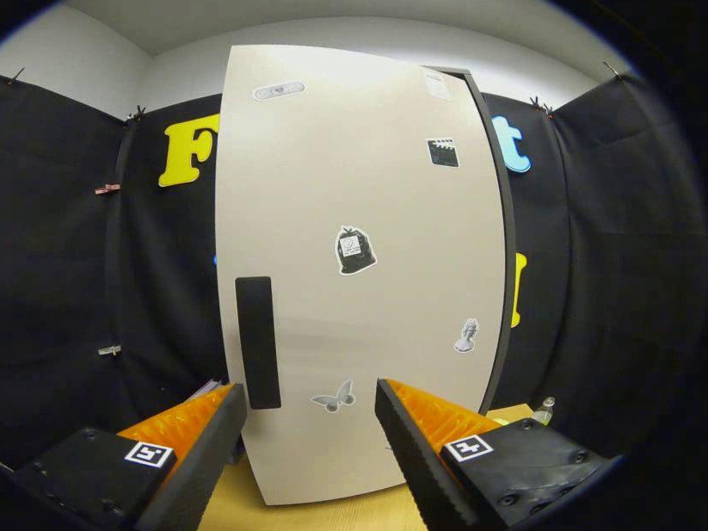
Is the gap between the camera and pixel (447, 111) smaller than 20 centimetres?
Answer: No.
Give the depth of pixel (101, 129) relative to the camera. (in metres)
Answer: About 0.595 metres.
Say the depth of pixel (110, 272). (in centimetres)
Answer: About 66.9 centimetres.
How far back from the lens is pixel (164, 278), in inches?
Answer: About 28.9 inches.
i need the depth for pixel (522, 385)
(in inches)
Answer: About 35.6 inches.
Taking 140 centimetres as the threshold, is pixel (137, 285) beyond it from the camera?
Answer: No.
